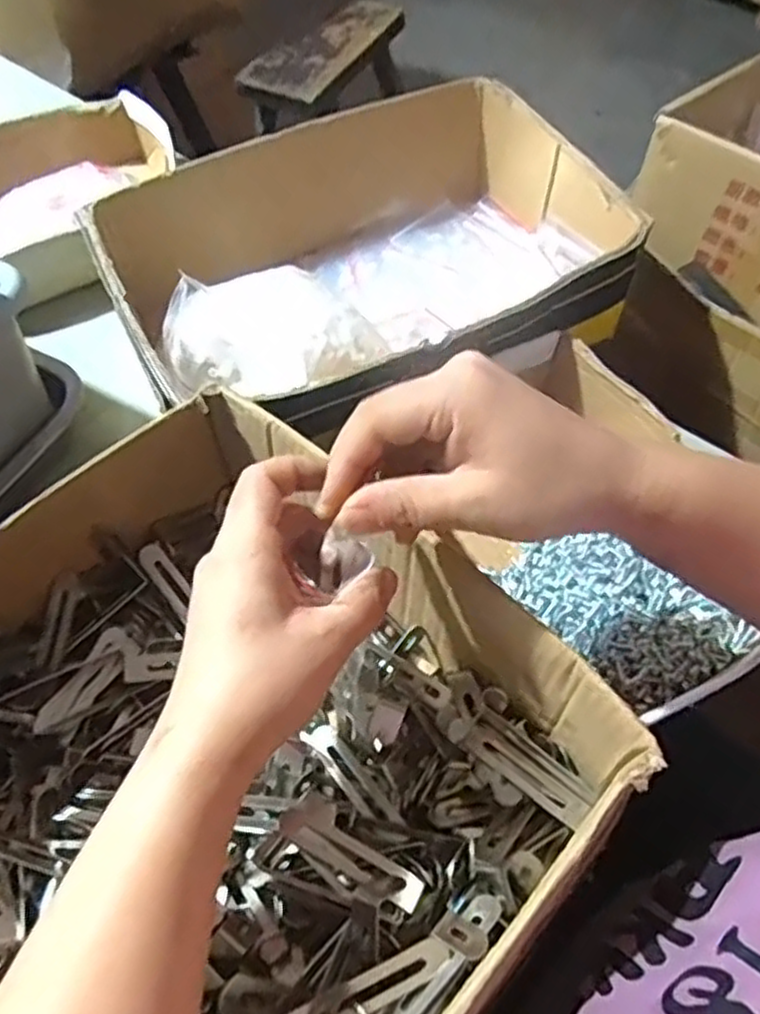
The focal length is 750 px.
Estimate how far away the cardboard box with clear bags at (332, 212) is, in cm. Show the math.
Edge pixels: (97, 276), (624, 197)
Real size ≈ 39.2 cm
Size in pixels = √((624 − 97)² + (276 − 197)²) = 533 px
Distance = focal length × real size / size in pixels = 750 × 39.2 / 533 = 55.2 cm
